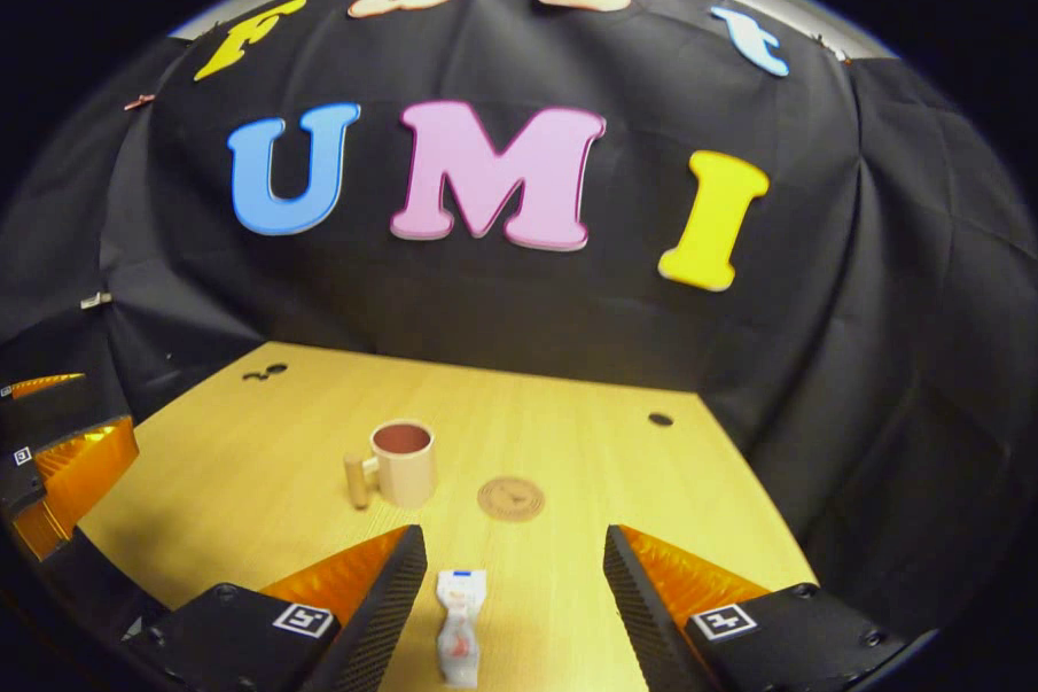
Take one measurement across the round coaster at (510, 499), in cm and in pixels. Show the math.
True size ≈ 8.3 cm
Opposite edges: (478, 499), (544, 499)
Size in the image = 544 - 478 = 66 px
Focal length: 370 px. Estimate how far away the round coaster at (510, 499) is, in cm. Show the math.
Distance from the camera = focal length * true size / size in the image = 370 * 8.3 / 66 = 46.5 cm
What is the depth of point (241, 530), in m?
0.311
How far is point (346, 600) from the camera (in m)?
0.079
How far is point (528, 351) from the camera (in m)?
0.755
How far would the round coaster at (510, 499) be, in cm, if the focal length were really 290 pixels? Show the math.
Distance from the camera = focal length * true size / size in the image = 290 * 8.3 / 66 = 36.5 cm
